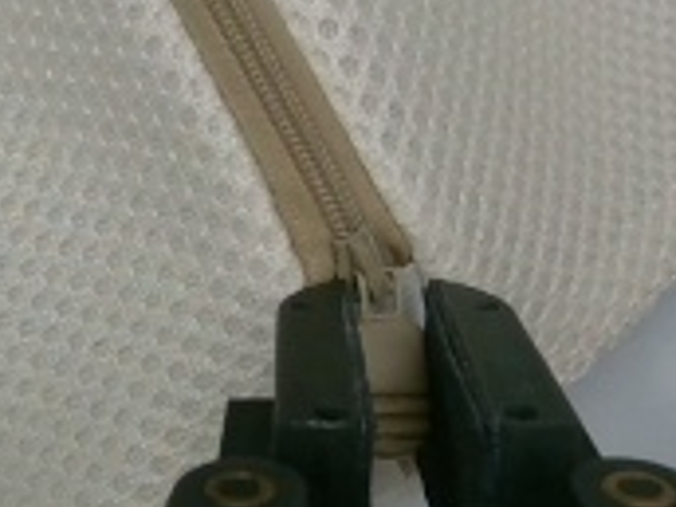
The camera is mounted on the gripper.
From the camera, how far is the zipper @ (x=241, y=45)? 10.3 centimetres
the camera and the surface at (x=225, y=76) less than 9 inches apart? Yep
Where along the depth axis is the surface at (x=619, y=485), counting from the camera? 6.9 centimetres
